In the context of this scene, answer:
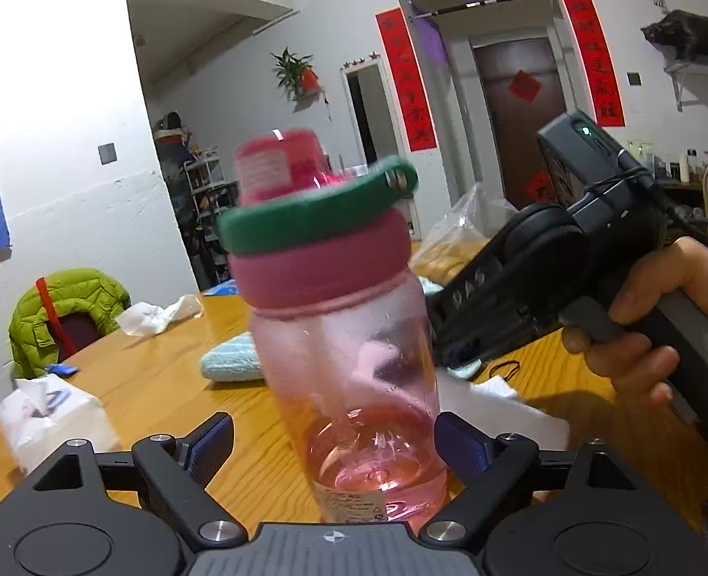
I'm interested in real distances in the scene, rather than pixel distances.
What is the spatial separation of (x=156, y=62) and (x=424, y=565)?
4.540 metres

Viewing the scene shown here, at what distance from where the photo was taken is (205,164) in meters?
3.823

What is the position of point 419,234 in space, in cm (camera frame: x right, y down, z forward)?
(54.7, -45.6, 321.8)

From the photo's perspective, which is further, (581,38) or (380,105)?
(380,105)

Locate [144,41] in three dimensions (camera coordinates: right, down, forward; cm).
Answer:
(-190.2, -239.0, 271.6)

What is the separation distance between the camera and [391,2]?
251.2cm

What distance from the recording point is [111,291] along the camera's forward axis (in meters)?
1.337

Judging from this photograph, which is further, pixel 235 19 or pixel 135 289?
pixel 235 19

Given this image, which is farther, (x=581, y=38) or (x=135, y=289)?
(x=581, y=38)

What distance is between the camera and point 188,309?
64.7 centimetres

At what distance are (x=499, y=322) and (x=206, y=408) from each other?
0.278 metres

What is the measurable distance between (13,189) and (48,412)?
1.546 metres

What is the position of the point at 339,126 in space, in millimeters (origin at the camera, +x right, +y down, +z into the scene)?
(-105, -1373, 3099)

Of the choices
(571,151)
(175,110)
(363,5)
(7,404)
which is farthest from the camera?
(175,110)

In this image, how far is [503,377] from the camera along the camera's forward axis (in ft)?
0.936

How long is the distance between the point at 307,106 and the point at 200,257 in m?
1.951

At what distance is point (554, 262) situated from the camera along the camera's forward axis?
5.78 inches

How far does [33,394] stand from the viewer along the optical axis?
0.820 ft

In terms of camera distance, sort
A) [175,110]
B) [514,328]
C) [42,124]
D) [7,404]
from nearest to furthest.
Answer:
[514,328]
[7,404]
[42,124]
[175,110]

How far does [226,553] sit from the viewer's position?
5.0 centimetres

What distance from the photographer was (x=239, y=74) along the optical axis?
3.248 metres

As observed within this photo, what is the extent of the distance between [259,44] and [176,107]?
1.302 metres

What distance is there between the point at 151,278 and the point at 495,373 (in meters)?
1.821
